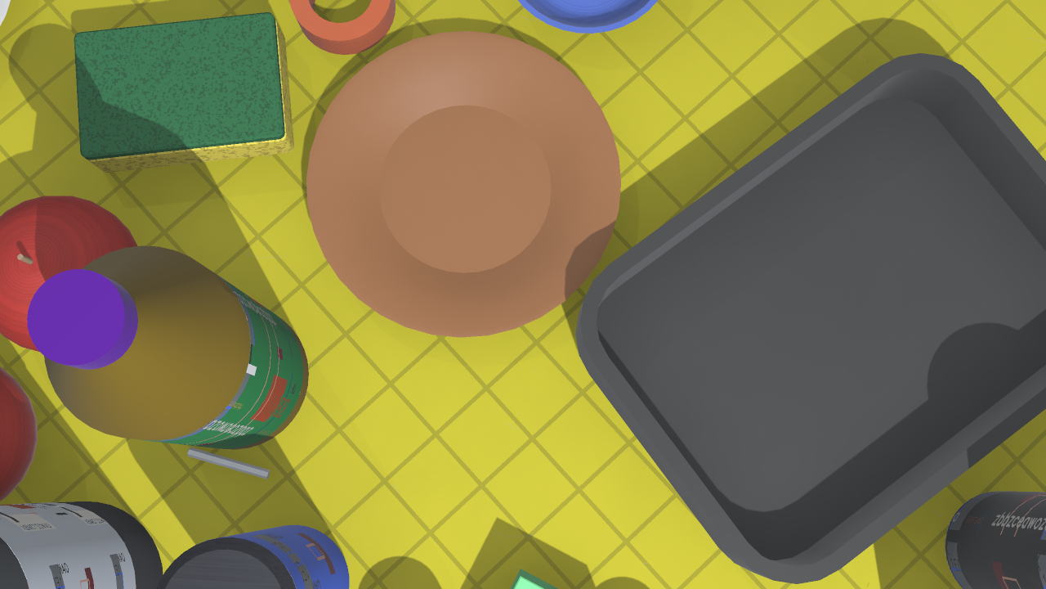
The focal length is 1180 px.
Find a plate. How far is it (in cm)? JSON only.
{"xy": [463, 184], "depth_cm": 57.8}
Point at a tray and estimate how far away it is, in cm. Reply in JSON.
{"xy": [836, 321], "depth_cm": 56.8}
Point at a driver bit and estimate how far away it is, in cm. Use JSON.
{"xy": [228, 463], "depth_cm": 55.6}
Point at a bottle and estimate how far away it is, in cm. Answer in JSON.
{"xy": [167, 352], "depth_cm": 39.6}
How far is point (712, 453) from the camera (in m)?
0.56
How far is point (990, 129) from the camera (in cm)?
54.8
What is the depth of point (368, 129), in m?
0.57
